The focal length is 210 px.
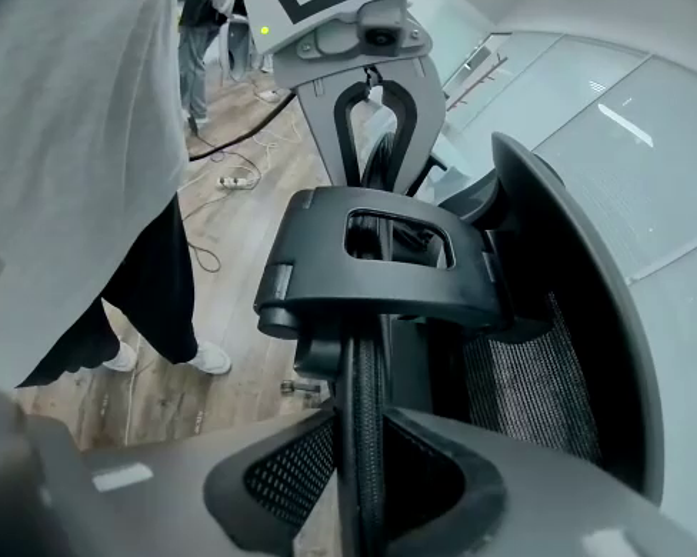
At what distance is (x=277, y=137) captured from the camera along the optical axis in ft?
5.64

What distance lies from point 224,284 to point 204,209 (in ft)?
1.61

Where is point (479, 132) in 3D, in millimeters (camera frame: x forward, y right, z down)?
(1686, 1201, -1434)

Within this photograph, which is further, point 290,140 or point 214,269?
point 290,140

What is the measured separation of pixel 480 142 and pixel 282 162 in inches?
67.35

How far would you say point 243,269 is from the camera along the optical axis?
1050mm

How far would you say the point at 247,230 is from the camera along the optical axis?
1.17m

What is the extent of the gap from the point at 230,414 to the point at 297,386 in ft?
1.01

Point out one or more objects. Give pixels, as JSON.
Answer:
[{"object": "chair", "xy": [379, 254]}]

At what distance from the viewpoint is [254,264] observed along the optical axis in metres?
1.09

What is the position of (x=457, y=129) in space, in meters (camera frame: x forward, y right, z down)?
(2.043, 1.176, -1.706)

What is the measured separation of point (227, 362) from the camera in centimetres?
79.1

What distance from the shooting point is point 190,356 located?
674 millimetres

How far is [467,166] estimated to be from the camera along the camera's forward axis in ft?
4.72

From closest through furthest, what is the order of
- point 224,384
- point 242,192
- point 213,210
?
point 224,384 → point 213,210 → point 242,192

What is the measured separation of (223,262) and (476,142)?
2.25 m

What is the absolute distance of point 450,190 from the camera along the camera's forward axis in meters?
1.37

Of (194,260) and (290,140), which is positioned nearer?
(194,260)
